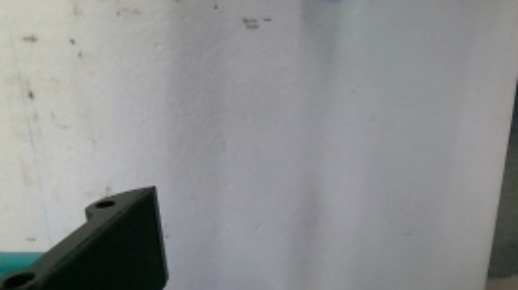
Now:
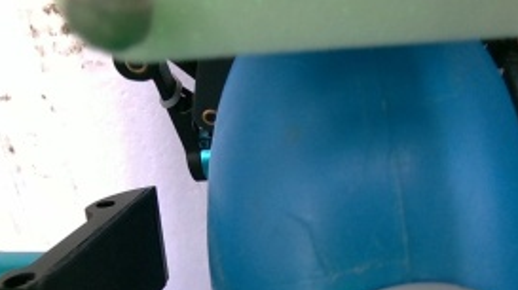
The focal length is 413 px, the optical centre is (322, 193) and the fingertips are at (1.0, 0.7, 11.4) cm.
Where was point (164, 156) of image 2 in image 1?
[191, 116]
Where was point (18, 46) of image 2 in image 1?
out of view
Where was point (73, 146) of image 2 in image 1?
[97, 97]
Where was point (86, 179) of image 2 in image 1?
[106, 133]
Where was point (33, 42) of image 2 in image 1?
out of view
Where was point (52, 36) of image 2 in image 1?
out of view
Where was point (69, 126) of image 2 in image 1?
[95, 74]
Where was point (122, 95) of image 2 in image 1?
[155, 48]
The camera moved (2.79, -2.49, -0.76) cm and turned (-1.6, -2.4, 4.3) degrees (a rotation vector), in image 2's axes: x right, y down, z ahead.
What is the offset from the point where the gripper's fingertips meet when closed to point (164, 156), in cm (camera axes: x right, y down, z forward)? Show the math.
Match in image 1: (191, 116)
Lens distortion: small
Without the rotation = (191, 116) rotated by (1.6, 2.4, -4.3) degrees = (203, 114)
Shift in y = 114 − 156 = -42 px
Pixels from centre = 114 − 193 = -79 px
Depth = (focal length × move down − pixels from centre × move ahead) ÷ shift = (413 × (-2.49) − (-79) × (-0.76)) ÷ (-42) = (-1028.37 − 60.04) ÷ (-42) = -1088.41 ÷ (-42) = 25.9 cm
Right of the camera = (x − centre x) × depth ÷ focal length = (164 − 322) × 25.9 ÷ 413 = -9.9 cm
Down from the camera = (y − centre y) × depth ÷ focal length = (156 − 193) × 25.9 ÷ 413 = -2.3 cm
From the fingertips = (right, down, depth) − fingertips = (-9.9, -2.3, 25.9) − (1.0, 0.7, 11.4) = (-10.9, -3.0, 14.5) cm
If I closed now, would that point be between the fingertips? no
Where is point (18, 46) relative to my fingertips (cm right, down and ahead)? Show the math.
Match in image 1: out of view, so can't triangulate
Depth by eye ≈ 23.7 cm
Right of the camera ≈ -17.7 cm
Down from the camera ≈ -8.6 cm
From the fingertips = (right, down, depth) − fingertips = (-17.7, -8.6, 23.7) − (1.0, 0.7, 11.4) = (-18.7, -9.3, 12.3) cm
If I closed now, would that point be between the fingertips? no
